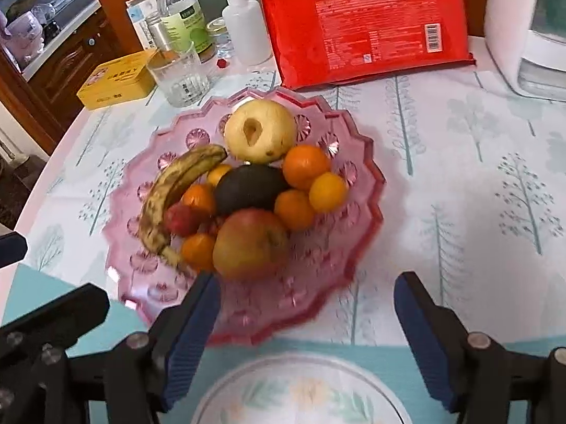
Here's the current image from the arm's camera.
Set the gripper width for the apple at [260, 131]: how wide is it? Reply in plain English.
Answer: I'd estimate 7.3 cm.
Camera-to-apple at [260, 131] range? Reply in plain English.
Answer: I'd estimate 30.5 cm.
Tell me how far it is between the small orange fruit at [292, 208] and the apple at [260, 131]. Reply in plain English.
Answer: Roughly 8.2 cm in a straight line.
